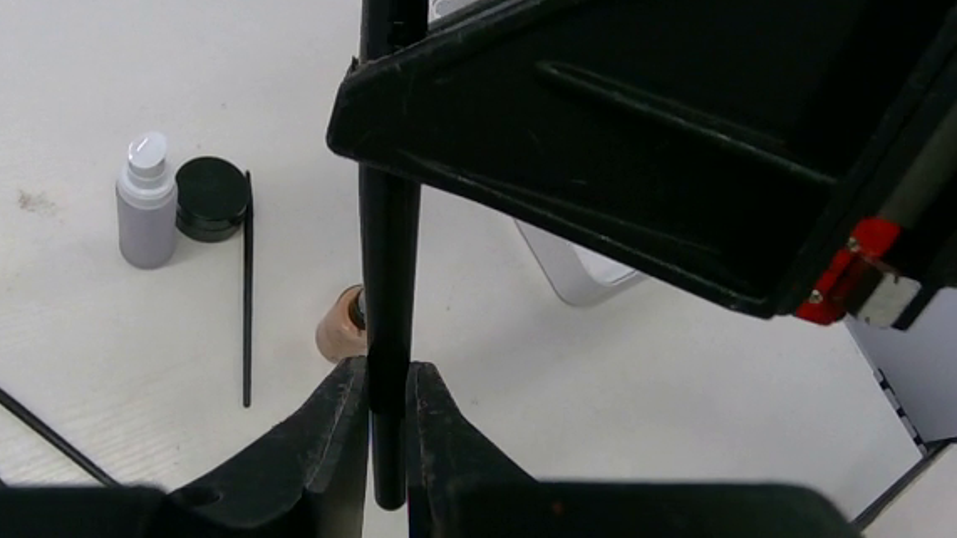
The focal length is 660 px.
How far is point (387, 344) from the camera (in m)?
0.14
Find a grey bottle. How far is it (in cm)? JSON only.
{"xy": [146, 193], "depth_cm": 32.7}
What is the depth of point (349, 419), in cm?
10.8
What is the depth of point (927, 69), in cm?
8.9
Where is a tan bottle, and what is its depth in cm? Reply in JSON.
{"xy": [341, 332], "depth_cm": 38.3}
